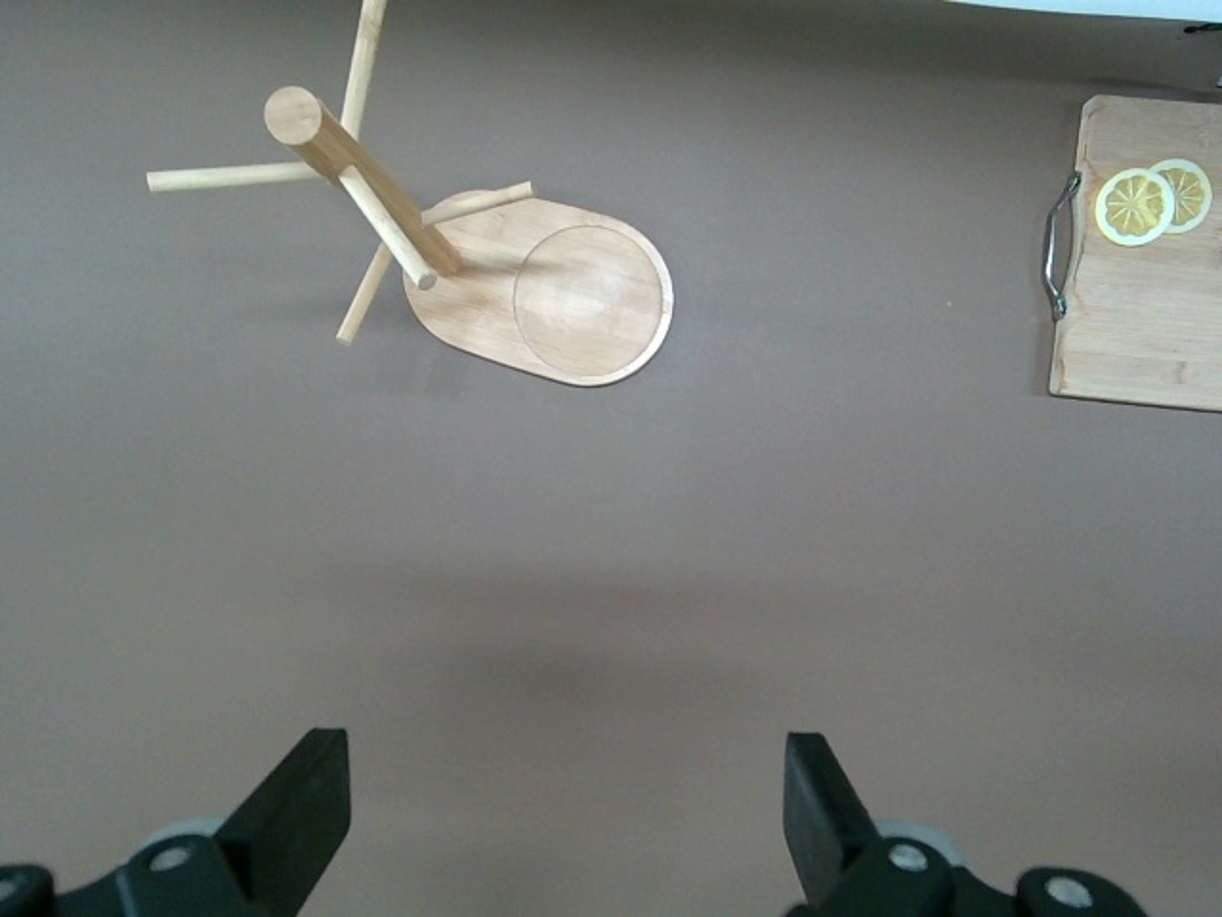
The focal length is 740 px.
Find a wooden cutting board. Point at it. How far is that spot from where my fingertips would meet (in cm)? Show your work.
Where the fingertips would meet: at (570, 746), depth ~ 16.4 cm
Wooden cutting board: at (1144, 325), depth ~ 58.3 cm
Forward = object depth - fingertip depth = 58.3 - 16.4 = 41.9 cm
Right of the fingertips ~ 43.0 cm
Down from the fingertips ~ -17.4 cm
Total distance = sqrt(forward**2 + right**2 + down**2) = sqrt(41.9**2 + 43.0**2 + (-17.4)**2) = 62.5 cm
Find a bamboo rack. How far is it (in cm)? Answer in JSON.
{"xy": [573, 298], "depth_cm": 59.2}
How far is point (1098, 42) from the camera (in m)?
0.585
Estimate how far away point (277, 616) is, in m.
0.620
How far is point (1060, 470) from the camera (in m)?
0.609
